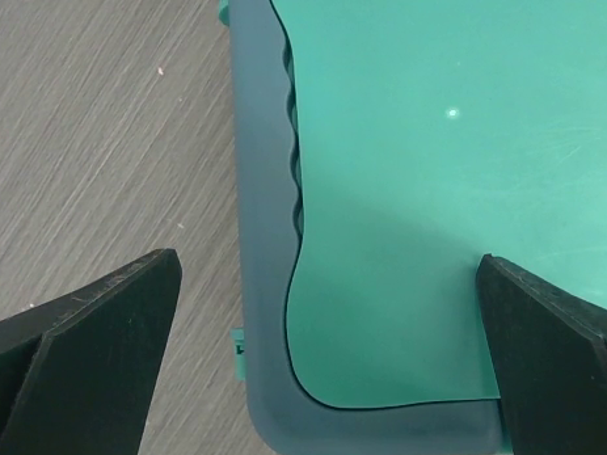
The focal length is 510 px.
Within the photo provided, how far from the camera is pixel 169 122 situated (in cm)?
35.8

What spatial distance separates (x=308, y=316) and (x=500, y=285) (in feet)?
0.187

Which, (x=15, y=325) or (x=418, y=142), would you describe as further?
(x=418, y=142)

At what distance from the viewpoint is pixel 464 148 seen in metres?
0.154

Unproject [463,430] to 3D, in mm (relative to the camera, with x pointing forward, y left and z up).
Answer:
(142, -44, -56)

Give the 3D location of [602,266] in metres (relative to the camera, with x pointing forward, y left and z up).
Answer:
(0.141, -0.085, -0.011)

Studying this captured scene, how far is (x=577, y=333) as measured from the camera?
0.087m

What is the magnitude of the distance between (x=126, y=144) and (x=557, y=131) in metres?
0.295

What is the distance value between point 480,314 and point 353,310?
0.121ft

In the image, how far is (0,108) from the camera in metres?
0.394

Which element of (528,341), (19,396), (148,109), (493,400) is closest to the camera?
(19,396)

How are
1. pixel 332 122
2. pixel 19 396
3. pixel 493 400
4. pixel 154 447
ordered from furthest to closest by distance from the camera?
1. pixel 154 447
2. pixel 332 122
3. pixel 493 400
4. pixel 19 396

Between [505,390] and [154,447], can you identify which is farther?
[154,447]

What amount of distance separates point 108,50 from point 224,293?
19.9 centimetres

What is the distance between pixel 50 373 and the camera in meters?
0.086

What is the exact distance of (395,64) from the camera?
0.532 feet

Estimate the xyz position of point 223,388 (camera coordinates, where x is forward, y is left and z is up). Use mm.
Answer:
(326, 49, -99)

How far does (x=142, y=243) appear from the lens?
0.351 meters

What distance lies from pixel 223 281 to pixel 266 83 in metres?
0.187

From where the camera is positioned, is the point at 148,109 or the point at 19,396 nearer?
the point at 19,396

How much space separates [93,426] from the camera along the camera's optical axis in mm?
102

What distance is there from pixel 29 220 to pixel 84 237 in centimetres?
4.7

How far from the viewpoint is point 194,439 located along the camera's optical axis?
1.069ft
